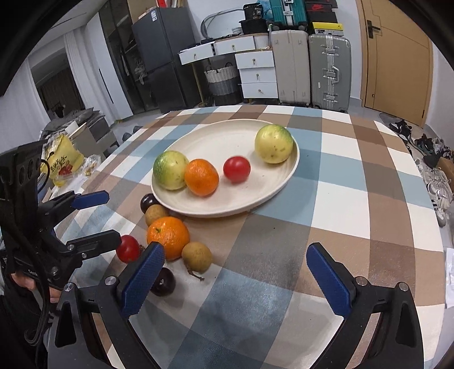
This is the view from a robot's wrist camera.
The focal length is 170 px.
<question>If columns are counted from the image's left edge, is the dark purple fruit @ (164,283)'s column number minus the red tomato @ (237,167)'s negative or positive?</question>
<answer>negative</answer>
<question>Camera's view: is rightward or leftward the way to push the dark purple fruit @ (164,283) so it ends up touching the red tomato @ (237,167)?</question>
<answer>rightward</answer>
<question>To stretch a string straight from the camera to one object, which needs the longer string, the dark purple fruit @ (164,283) or the red tomato @ (237,167)?</question>
<answer>the red tomato</answer>
<question>Should the photographer's focus distance for the red tomato @ (237,167) be set farther or nearer compared with that for the dark purple fruit @ (164,283)?</question>
<answer>farther</answer>
